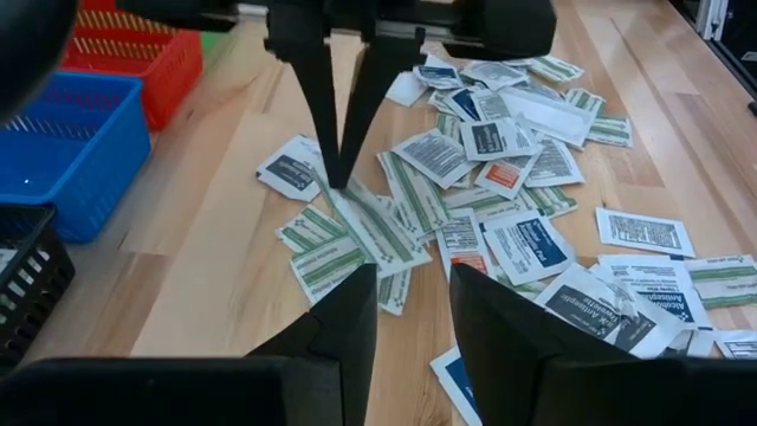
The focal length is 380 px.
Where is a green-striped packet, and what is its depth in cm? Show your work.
Pixel: (324, 265)
Edges: (299, 283), (354, 242)
Apparent size = √((354 - 299)² + (283 - 242)²) = 69 px
True size ≈ 4.4 cm
Distance = focal length · true size / apparent size = 380 · 4.4 / 69 = 24.2 cm
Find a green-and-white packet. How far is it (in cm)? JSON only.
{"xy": [724, 276], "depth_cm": 25.3}
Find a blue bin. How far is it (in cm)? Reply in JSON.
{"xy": [79, 175], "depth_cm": 21.4}
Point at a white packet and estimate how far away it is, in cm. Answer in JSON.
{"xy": [532, 250], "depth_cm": 25.9}
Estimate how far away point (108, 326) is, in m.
0.21
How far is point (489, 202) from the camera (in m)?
0.28
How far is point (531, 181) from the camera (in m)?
0.29
